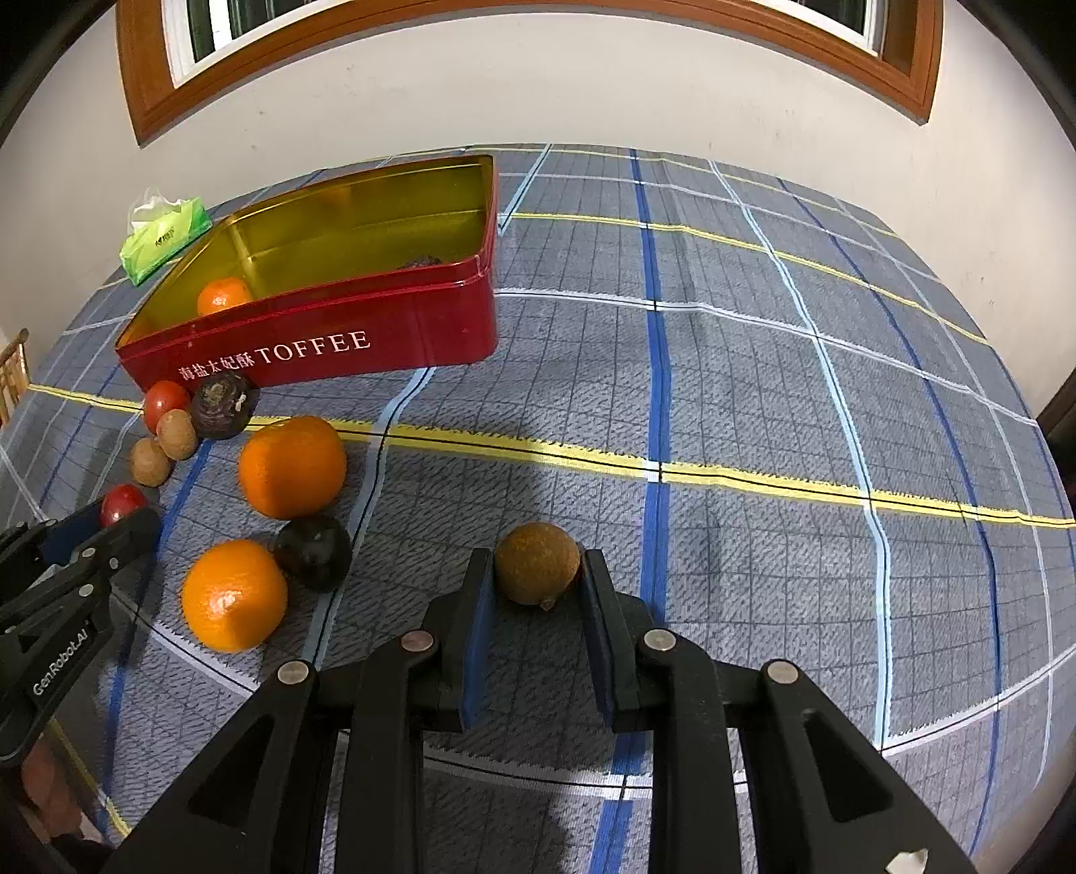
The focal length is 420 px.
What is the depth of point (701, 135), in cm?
46.1
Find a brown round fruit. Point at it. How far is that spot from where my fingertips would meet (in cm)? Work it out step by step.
Where the fingertips would meet: pixel (540, 570), depth ~ 12.9 cm
Brown round fruit: pixel (536, 563), depth ~ 11.1 cm
Forward = object depth - fingertip depth = 11.1 - 12.9 = -1.8 cm
Right of the fingertips ~ -0.1 cm
Down from the fingertips ~ -0.7 cm
Total distance = sqrt(forward**2 + right**2 + down**2) = sqrt((-1.8)**2 + (-0.1)**2 + (-0.7)**2) = 1.9 cm
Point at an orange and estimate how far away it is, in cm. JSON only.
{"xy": [233, 596], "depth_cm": 9.5}
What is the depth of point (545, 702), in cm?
10.8
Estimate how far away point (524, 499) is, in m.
0.145
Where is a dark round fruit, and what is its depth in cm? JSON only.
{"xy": [311, 547], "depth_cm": 11.4}
